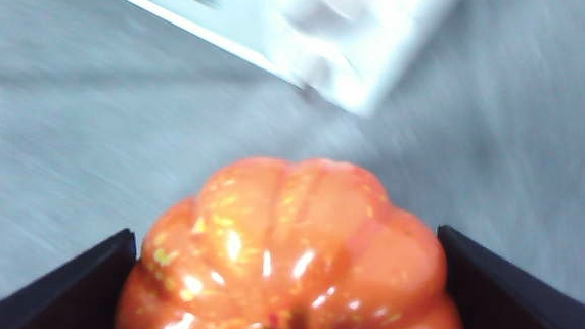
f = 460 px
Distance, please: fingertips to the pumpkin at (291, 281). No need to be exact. Roughly 4 centimetres.
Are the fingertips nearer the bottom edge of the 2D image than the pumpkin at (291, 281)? No.
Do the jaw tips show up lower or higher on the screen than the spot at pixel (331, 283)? Higher.
